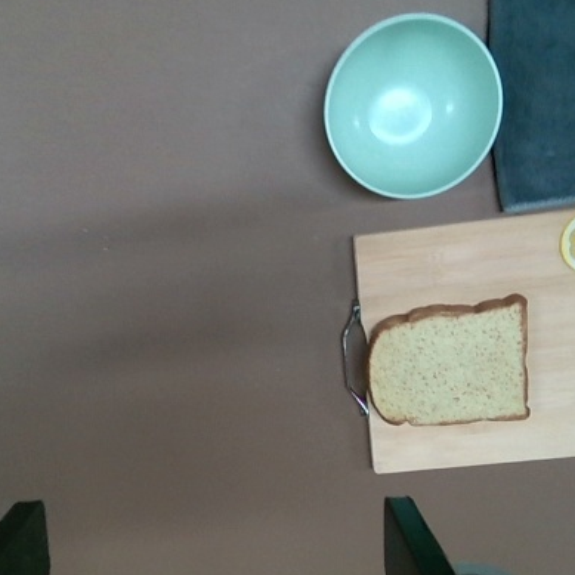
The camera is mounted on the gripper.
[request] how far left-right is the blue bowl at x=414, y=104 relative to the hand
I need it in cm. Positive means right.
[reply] 14.6
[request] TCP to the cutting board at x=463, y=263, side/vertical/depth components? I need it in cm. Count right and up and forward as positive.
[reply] 19.8, 5.1, 34.6
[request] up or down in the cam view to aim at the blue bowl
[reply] up
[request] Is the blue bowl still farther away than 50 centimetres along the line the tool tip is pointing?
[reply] no
